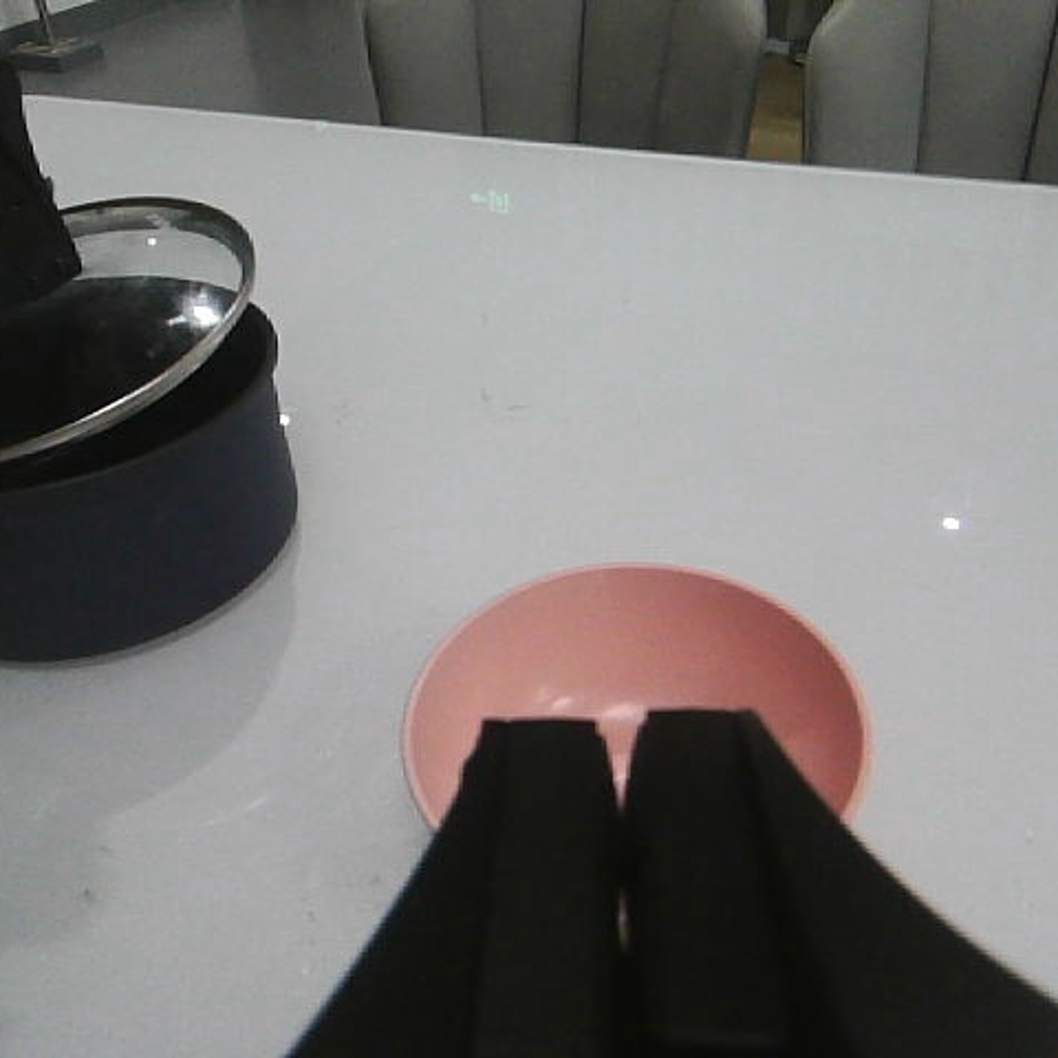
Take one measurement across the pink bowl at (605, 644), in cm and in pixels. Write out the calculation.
Actual span: about 13.3 cm
Opposite edges: (414, 697), (859, 688)
Span in pixels = sqrt((859 - 414)^2 + (697 - 688)^2) = 445 px
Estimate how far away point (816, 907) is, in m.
0.079
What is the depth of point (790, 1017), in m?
0.071
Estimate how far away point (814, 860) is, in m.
0.085
